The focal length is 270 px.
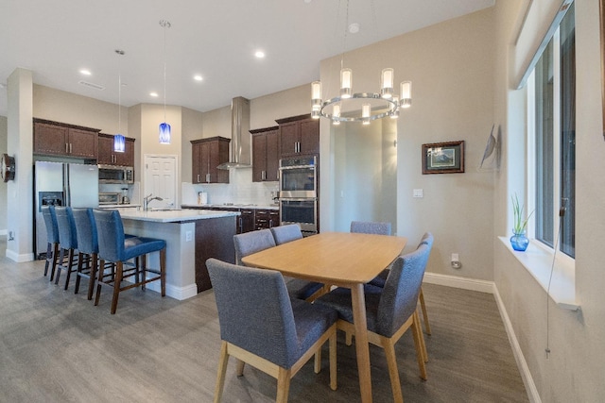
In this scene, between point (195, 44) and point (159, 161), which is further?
point (159, 161)

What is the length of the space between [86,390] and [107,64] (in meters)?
4.81

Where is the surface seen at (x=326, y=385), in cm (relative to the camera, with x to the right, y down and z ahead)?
(15, 111, 161)

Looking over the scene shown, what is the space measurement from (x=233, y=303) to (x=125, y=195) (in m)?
6.45

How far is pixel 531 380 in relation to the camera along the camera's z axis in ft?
4.92

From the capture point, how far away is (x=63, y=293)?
3068 mm

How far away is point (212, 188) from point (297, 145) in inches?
121

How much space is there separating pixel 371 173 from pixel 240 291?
4.84 metres

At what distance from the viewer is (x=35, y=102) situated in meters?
5.02

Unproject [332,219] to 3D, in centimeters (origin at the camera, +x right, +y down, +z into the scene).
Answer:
(48, 29, 428)

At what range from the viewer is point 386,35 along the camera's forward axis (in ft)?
11.9

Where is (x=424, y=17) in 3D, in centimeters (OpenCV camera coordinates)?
(149, -224, 324)

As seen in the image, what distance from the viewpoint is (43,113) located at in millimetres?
5133

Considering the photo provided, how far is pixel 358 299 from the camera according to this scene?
1.33 m

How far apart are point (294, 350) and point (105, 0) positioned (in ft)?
13.3

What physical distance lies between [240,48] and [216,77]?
3.94 feet

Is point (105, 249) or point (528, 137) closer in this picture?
point (528, 137)

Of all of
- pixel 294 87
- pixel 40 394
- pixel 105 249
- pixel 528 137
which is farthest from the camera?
pixel 294 87

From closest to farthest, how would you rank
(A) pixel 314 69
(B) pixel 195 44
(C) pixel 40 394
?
(C) pixel 40 394 → (B) pixel 195 44 → (A) pixel 314 69

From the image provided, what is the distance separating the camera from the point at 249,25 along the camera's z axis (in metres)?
3.45

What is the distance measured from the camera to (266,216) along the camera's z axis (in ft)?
16.8

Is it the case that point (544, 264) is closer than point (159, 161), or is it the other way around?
point (544, 264)

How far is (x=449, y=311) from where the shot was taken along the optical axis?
8.51 feet
